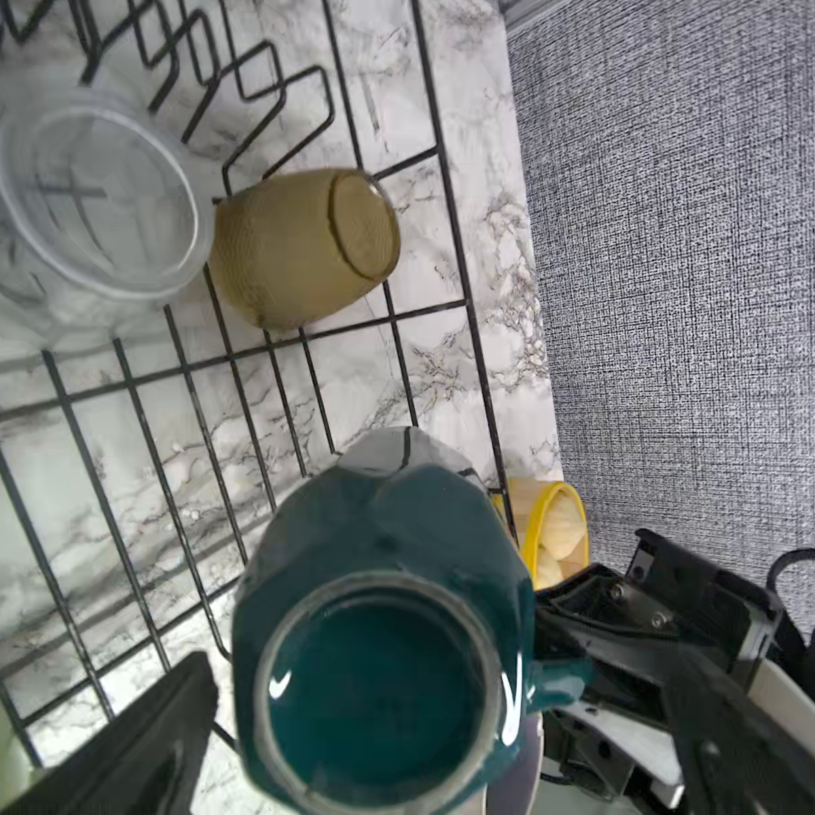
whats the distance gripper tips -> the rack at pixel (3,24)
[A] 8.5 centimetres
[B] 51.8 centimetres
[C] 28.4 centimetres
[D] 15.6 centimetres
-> C
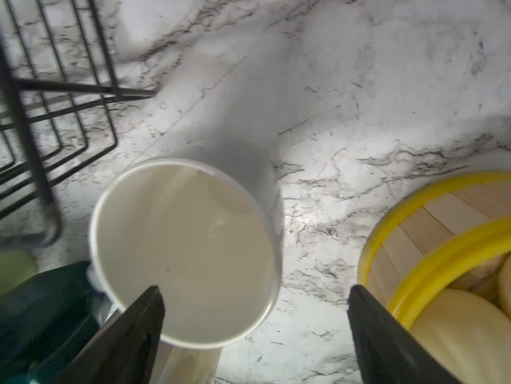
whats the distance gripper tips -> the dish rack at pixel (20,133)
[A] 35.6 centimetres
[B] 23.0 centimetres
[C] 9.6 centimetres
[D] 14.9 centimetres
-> C
